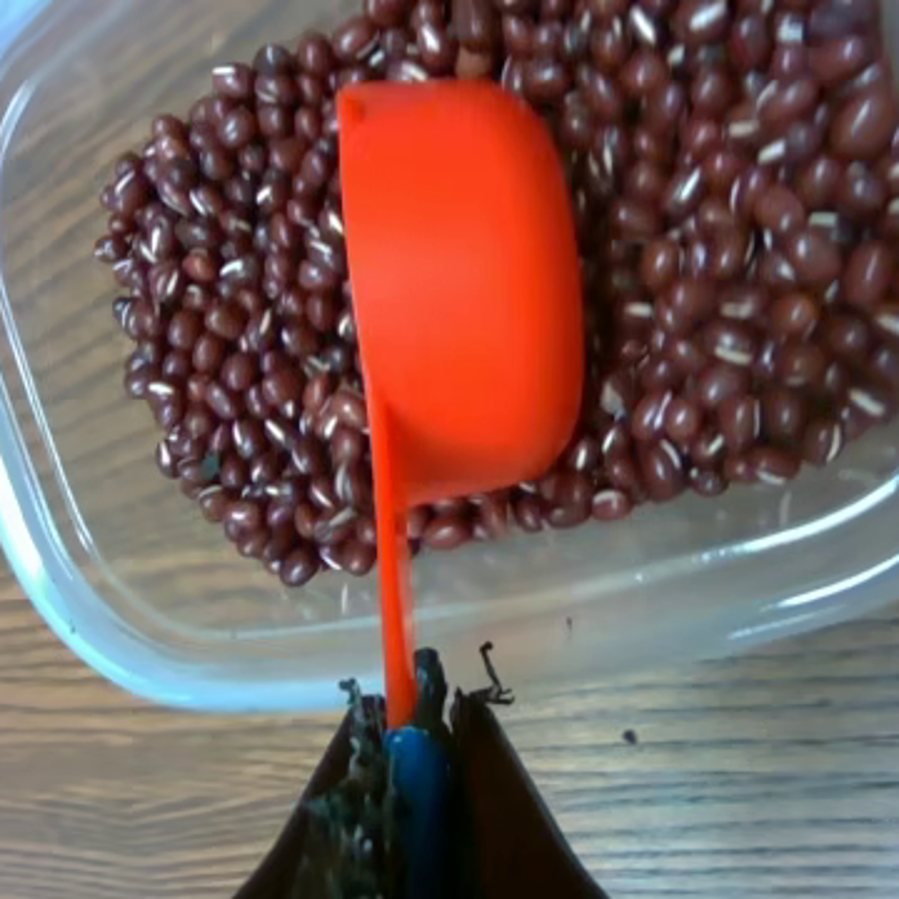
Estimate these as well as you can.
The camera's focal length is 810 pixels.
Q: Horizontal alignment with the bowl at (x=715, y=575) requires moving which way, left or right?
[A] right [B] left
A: [A] right
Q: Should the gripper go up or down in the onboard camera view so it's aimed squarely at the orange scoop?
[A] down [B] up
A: [B] up
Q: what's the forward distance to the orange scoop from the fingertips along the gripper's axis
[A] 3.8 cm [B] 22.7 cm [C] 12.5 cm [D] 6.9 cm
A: [A] 3.8 cm
